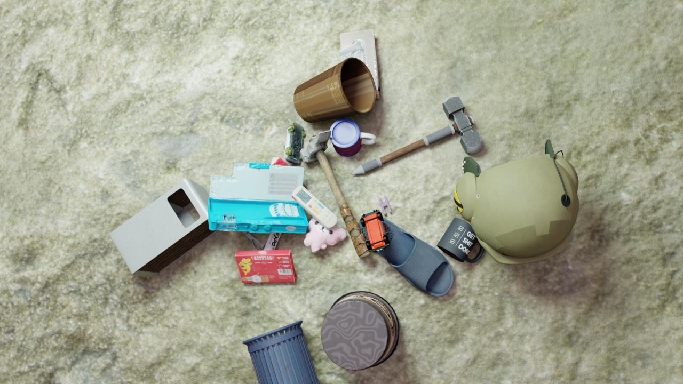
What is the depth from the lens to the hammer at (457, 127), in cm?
120.4
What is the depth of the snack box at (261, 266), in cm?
116.6
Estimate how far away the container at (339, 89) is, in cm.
118.2
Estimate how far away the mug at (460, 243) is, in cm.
112.9
